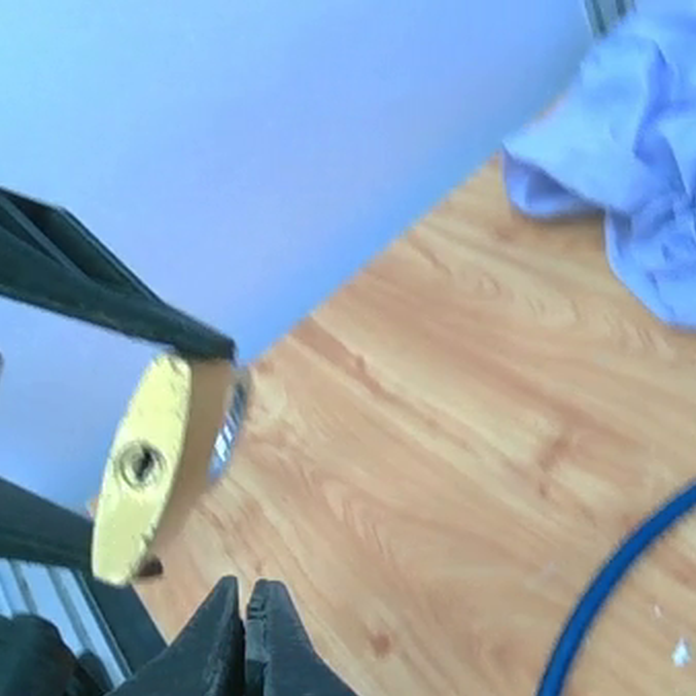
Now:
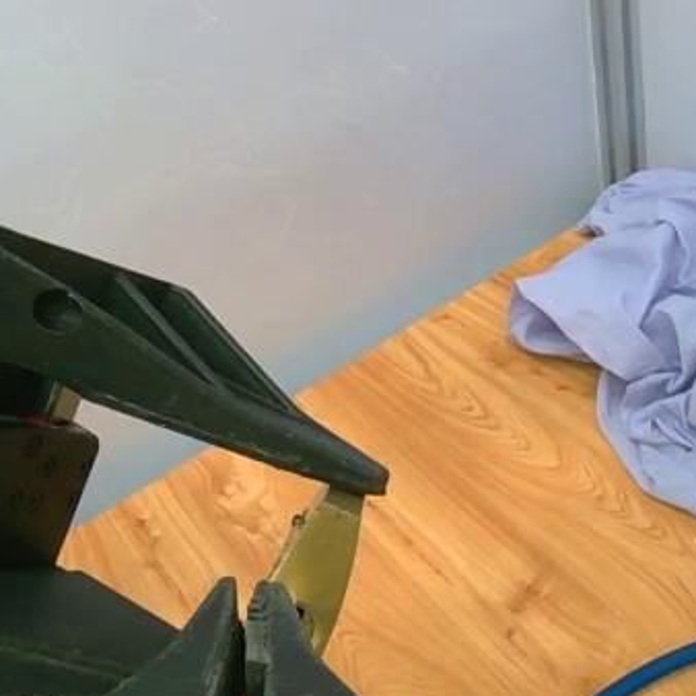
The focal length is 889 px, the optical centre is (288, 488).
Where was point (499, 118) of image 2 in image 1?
out of view
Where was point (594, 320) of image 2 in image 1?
[585, 158]
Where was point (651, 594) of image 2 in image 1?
[685, 421]
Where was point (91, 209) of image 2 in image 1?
[67, 155]
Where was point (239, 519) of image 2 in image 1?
[266, 439]
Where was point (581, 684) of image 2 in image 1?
[620, 521]
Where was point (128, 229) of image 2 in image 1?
[108, 170]
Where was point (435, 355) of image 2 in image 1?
[441, 244]
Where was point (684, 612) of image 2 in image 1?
out of view
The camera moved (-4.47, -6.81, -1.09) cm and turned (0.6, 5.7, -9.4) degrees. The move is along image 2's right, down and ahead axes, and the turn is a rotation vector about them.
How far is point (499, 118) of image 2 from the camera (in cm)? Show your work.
Same point in image 1: out of view, so can't triangulate
Depth by eye: about 81.6 cm
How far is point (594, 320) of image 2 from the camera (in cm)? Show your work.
Same point in image 1: (585, 158)
Lens distortion: small
Corrected for the turn = (585, 158) rotated by (-0.6, -5.7, 9.4) degrees = (536, 222)
Shift in y = 222 - 320 = -98 px
Pixels from centre = 222 - 488 = -266 px
Depth = (focal length * move down - pixels from centre * move ahead) / shift = (889 * (-6.81) - (-266) * (-1.09)) / (-98) = (-6054.09 - 289.94) / (-98) = -6344.03 / (-98) = 64.7 cm
